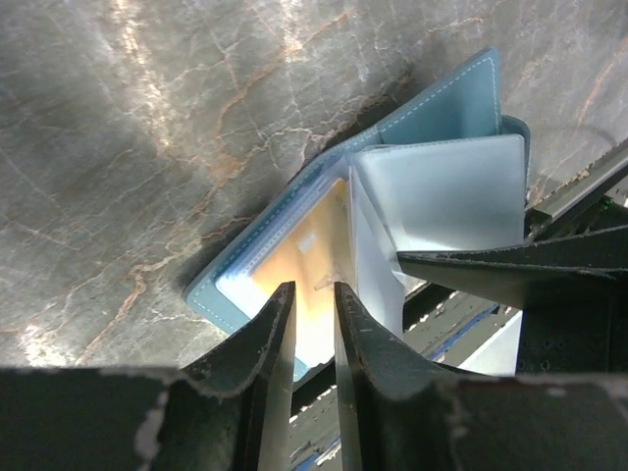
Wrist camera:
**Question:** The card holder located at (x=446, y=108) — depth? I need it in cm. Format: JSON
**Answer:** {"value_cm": 17.7}

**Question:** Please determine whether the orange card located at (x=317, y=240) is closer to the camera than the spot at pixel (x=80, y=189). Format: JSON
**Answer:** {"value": false}

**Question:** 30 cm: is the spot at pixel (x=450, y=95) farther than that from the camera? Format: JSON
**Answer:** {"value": false}

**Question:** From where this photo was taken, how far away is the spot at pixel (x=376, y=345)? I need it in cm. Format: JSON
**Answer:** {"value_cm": 8.7}

